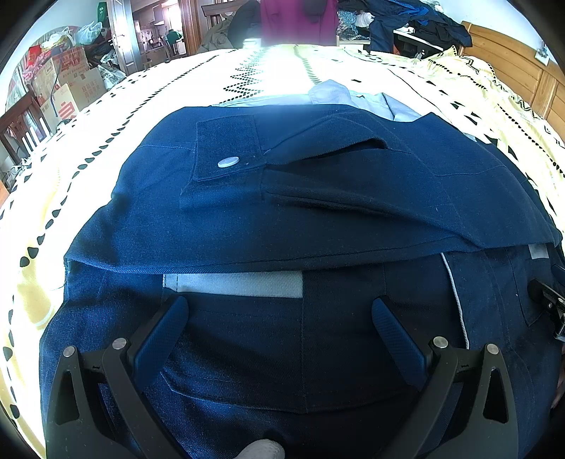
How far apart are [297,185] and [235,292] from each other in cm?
7.3

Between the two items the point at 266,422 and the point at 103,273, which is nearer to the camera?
the point at 266,422

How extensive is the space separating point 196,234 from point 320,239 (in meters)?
0.071

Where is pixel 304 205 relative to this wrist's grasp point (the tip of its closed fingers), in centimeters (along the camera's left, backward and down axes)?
(-1.6, -0.1, -5.5)

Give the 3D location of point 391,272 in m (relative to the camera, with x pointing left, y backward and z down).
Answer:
(-0.070, -0.123, 0.021)

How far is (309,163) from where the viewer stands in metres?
0.155

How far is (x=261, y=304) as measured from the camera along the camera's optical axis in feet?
0.377

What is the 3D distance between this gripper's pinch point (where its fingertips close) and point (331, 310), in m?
0.034

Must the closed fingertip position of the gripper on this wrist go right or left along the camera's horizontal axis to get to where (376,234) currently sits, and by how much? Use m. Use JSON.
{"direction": "right", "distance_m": 0.060}

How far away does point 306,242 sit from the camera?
0.393ft

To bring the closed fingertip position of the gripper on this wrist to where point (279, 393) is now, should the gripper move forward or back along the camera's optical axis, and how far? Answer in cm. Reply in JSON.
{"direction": "back", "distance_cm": 4.2}

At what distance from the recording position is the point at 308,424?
78 millimetres

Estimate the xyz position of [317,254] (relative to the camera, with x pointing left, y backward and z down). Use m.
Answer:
(-0.021, -0.116, 0.009)

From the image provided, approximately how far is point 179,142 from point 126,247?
0.112 meters

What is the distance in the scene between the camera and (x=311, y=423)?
0.257ft

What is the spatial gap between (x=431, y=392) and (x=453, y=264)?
4.78 inches

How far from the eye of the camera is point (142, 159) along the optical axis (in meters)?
0.160

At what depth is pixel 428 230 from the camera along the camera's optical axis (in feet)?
0.417

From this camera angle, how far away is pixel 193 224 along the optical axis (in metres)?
0.126

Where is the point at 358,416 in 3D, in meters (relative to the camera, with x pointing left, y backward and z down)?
(-0.041, -0.079, 0.091)

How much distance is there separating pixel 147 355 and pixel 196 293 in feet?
0.184

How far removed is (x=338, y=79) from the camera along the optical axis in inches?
15.66

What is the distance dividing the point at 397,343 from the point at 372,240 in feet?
0.213

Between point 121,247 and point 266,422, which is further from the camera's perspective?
point 121,247
